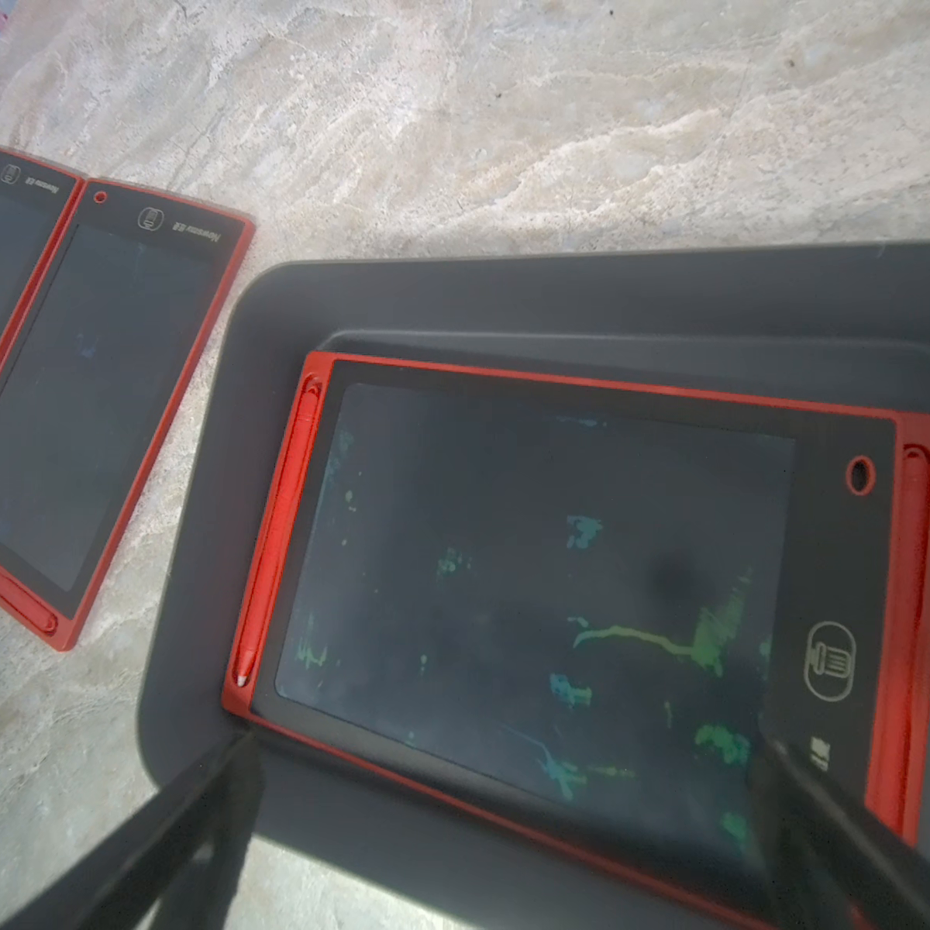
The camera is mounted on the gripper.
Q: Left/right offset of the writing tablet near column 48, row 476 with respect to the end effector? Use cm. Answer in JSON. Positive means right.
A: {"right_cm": -26.1}
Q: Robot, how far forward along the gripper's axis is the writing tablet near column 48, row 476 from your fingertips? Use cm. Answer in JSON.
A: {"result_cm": 19.5}
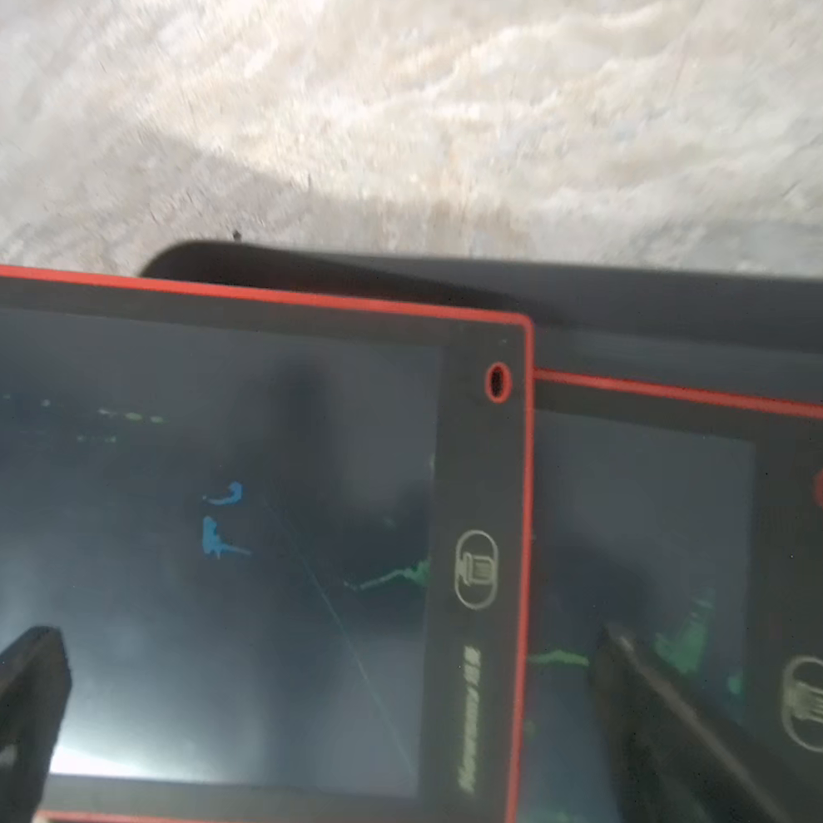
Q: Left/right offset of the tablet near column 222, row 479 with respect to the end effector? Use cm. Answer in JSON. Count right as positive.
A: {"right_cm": -3.3}
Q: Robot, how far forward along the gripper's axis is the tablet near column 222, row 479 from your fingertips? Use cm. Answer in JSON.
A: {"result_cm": 6.4}
